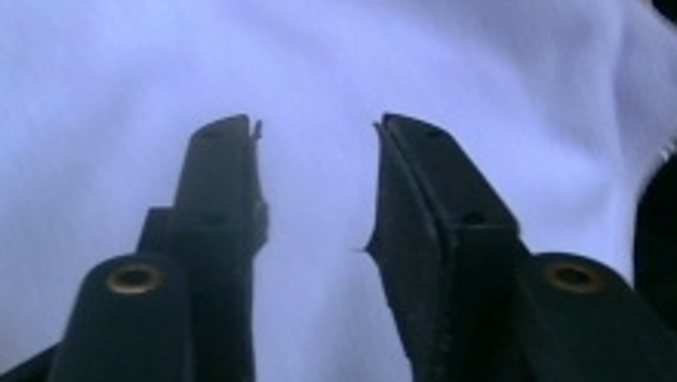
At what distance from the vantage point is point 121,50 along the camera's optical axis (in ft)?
0.612

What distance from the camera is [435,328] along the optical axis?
0.080m

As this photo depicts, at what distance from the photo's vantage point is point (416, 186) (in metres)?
0.088

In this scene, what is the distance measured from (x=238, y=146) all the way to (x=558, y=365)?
5.3 cm

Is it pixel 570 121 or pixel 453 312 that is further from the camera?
pixel 570 121

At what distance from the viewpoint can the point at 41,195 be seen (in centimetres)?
15.8

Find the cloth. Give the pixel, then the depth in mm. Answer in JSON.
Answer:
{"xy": [66, 38], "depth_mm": 182}

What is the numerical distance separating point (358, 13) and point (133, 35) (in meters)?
0.074

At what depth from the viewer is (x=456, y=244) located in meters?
0.077

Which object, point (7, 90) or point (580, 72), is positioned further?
point (580, 72)

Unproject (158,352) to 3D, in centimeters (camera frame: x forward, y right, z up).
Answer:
(6.0, -1.6, -1.5)

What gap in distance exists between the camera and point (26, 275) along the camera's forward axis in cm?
14.7

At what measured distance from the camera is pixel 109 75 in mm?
181

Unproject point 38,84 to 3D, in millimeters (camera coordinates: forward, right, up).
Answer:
(172, -82, 29)

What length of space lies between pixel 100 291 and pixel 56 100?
0.122 meters

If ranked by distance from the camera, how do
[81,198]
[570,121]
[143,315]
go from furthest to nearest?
[570,121] > [81,198] > [143,315]

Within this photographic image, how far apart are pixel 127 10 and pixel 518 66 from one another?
0.125 meters

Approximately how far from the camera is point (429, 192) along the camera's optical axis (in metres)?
0.086
